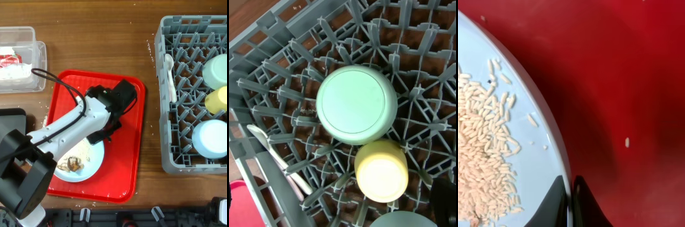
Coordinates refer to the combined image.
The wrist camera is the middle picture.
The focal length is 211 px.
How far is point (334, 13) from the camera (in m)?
0.381
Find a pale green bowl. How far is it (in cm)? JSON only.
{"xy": [356, 105], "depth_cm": 27.0}
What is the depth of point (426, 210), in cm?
31.8
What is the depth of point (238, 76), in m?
0.399
